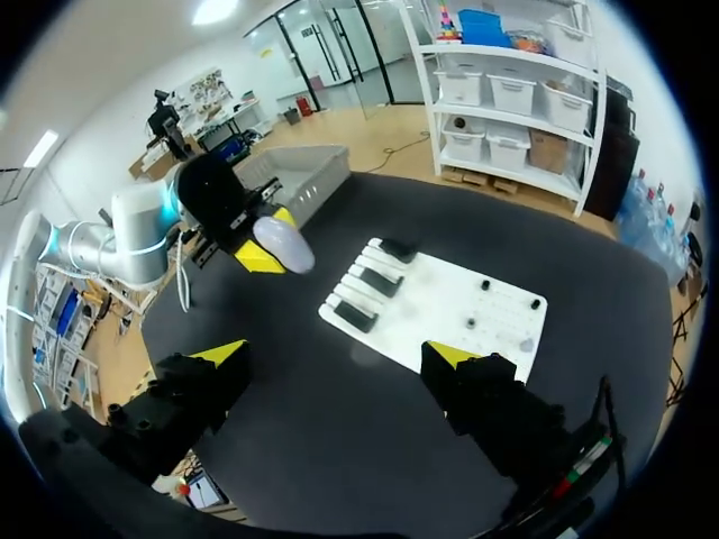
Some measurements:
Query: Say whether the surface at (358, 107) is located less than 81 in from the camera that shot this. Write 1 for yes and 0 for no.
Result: 0
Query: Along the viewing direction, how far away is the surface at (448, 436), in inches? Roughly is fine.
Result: Maybe 8 in.
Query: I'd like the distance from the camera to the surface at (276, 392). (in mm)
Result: That's 287 mm.
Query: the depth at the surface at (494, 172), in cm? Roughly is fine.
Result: 131 cm from the camera.
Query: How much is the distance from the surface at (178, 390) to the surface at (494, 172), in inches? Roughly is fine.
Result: 70 in
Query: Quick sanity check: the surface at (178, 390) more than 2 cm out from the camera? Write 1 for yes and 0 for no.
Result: 1
